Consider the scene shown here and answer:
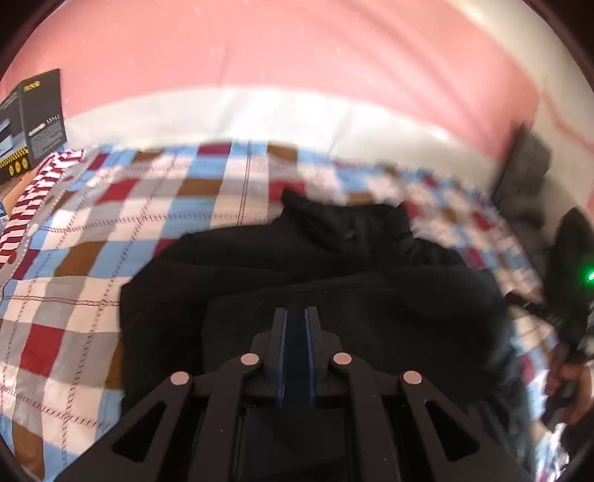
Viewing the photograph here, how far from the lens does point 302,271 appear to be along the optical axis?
0.790ft

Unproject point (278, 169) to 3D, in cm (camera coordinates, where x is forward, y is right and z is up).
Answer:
(44.3, -3.2, 17.2)

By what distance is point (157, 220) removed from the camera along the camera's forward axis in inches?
11.71

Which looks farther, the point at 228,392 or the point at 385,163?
the point at 385,163

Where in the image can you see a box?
[36, 119]

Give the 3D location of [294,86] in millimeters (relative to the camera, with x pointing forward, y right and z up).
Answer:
(417, 2, 382)

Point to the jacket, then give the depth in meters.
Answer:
[304, 267], 0.247 meters

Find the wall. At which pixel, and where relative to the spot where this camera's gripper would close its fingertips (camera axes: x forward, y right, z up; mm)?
(297, 67), offset (253, 7, 451)

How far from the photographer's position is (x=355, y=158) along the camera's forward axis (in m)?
0.568

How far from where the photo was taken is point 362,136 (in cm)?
52.1

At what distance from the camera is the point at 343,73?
397 mm

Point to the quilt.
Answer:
(74, 267)

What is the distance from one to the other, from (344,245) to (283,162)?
0.921ft

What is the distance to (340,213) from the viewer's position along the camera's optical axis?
30.4 cm

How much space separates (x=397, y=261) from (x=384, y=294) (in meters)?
0.120

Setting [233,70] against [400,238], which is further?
[233,70]

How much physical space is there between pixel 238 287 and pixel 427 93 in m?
0.655

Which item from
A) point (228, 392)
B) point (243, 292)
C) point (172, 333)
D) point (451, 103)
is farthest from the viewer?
point (451, 103)

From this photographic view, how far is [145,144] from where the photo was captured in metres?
0.422

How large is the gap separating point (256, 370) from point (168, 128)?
57.8 cm

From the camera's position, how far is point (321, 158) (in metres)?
0.513
